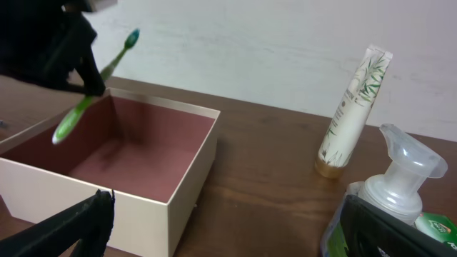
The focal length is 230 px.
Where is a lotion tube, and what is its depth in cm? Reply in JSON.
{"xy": [343, 132], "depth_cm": 33.5}
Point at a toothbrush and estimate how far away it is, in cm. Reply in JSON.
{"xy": [68, 122], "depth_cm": 26.1}
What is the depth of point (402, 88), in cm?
51.9
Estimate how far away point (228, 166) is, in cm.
38.0
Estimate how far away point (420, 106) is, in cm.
53.0
